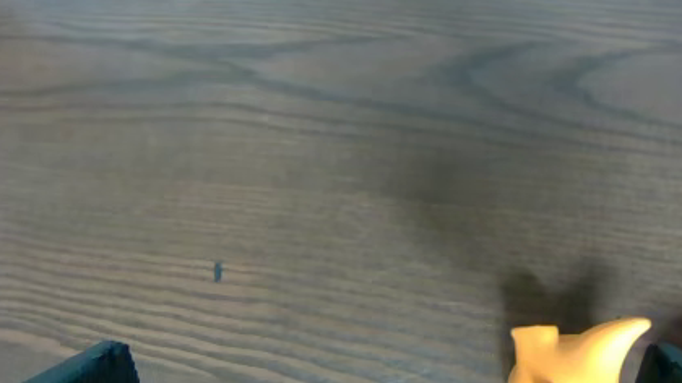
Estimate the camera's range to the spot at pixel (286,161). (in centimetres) About 42.3cm.
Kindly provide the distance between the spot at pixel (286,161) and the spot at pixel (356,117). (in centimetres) About 6.6cm.
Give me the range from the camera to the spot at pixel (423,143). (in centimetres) About 40.4cm.
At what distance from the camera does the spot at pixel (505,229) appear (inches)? About 14.4in.
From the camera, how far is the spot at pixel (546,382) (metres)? About 0.270m.
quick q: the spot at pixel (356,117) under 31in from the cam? Yes.
